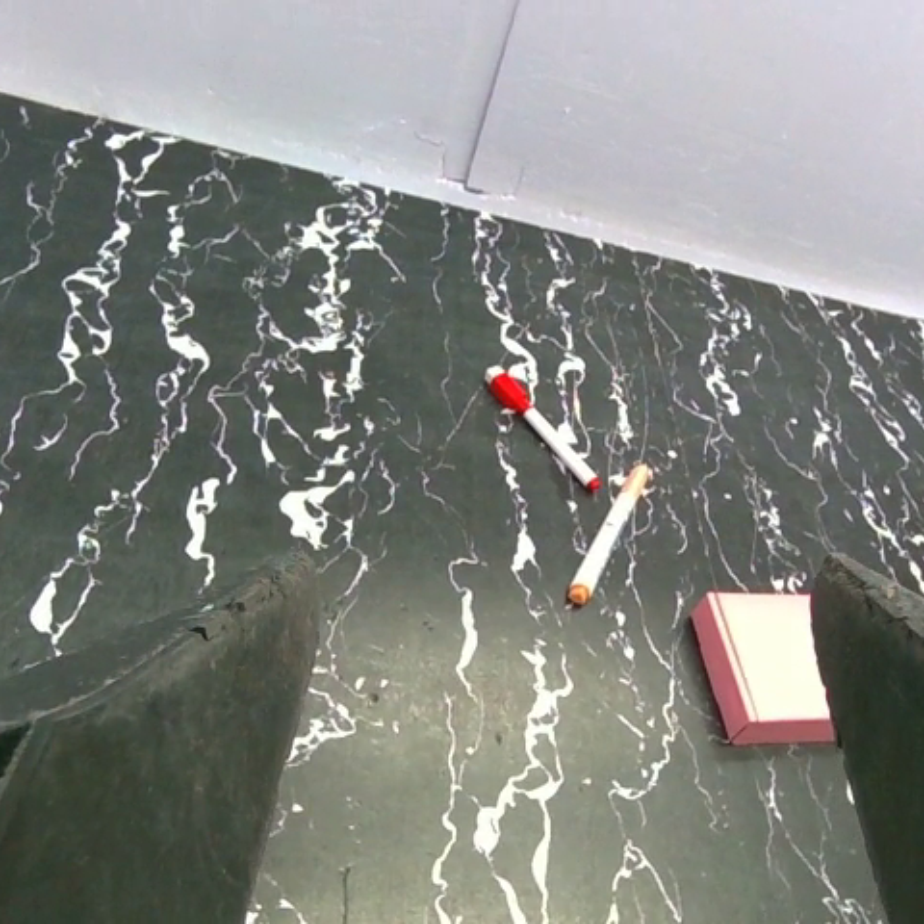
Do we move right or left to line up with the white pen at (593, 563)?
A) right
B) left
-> A
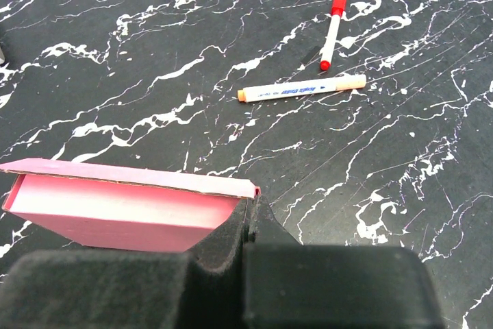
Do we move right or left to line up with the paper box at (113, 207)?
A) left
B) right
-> A
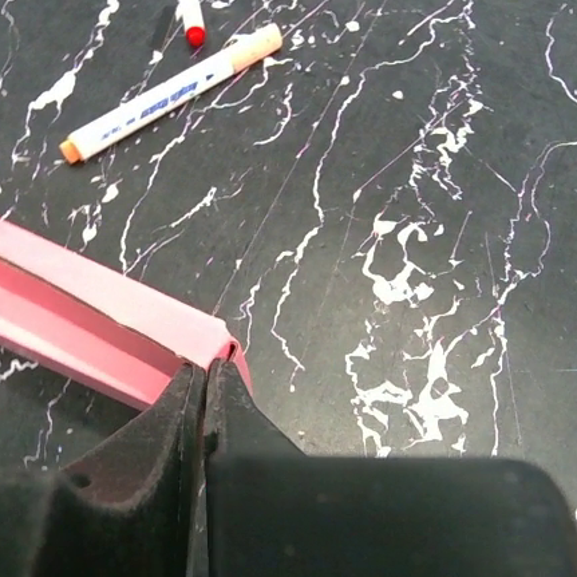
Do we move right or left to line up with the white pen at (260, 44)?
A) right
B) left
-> A
